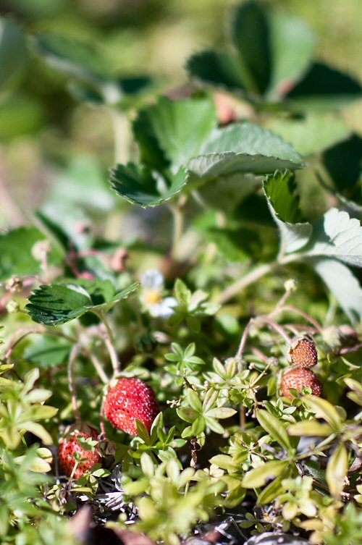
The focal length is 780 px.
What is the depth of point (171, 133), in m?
0.25
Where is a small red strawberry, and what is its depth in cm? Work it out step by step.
Pixel: (131, 404)
Opposite edges: (108, 418), (153, 391)
Size in pixels = sqrt((153 - 108)^2 + (418 - 391)^2) = 52 px
Real size ≈ 1.3 cm
Distance from the camera = focal length * real size / size in pixels = 780 * 1.3 / 52 = 19.5 cm
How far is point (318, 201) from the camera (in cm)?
28.7
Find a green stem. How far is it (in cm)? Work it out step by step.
Pixel: (254, 277)
Opposite edges: (216, 300), (300, 253)
Size in pixels = sqrt((300 - 216)^2 + (300 - 253)^2) = 96 px
Real size ≈ 3.0 cm
Distance from the camera = focal length * real size / size in pixels = 780 * 3.0 / 96 = 24.4 cm
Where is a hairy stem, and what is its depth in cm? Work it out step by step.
Pixel: (72, 382)
Opposite edges: (72, 347), (77, 425)
Size in pixels = sqrt((77 - 72)^2 + (425 - 347)^2) = 78 px
Real size ≈ 2.1 cm
Distance from the camera = focal length * real size / size in pixels = 780 * 2.1 / 78 = 21.0 cm
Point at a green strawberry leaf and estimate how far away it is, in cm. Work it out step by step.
Pixel: (242, 153)
Opposite edges: (190, 161), (292, 149)
Size in pixels = sqrt((292 - 190)^2 + (161 - 149)^2) = 103 px
Real size ≈ 2.9 cm
Distance from the camera = focal length * real size / size in pixels = 780 * 2.9 / 103 = 22.0 cm
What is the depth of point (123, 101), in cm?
28.0
